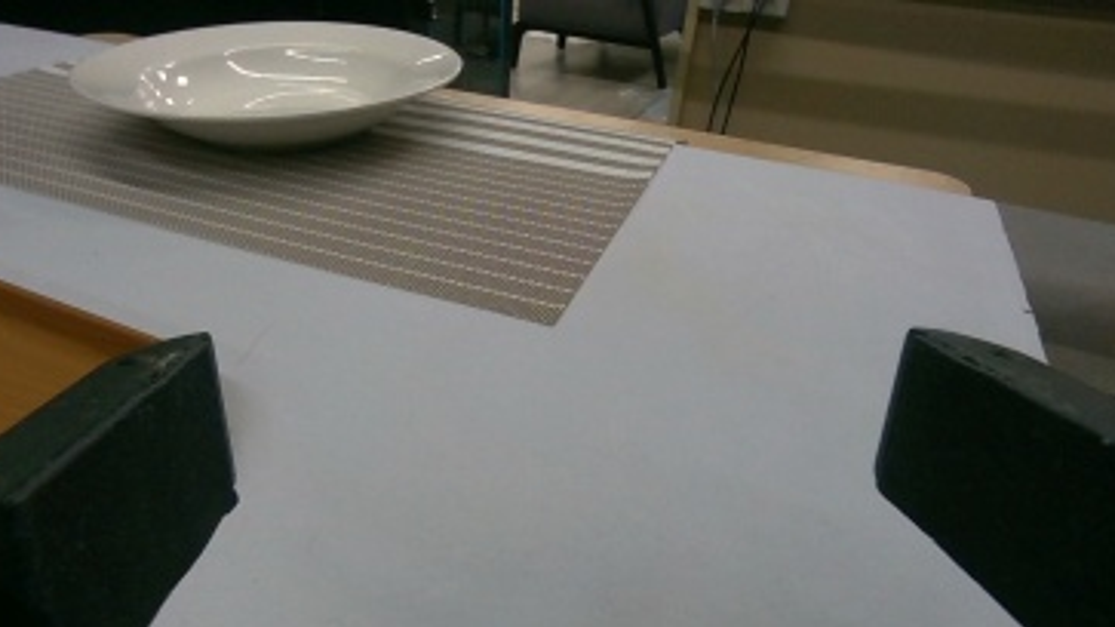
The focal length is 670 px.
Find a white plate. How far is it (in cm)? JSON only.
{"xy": [256, 84], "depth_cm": 43.2}
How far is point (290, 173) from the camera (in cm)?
34.3
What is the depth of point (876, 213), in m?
0.32
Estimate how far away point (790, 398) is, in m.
0.21
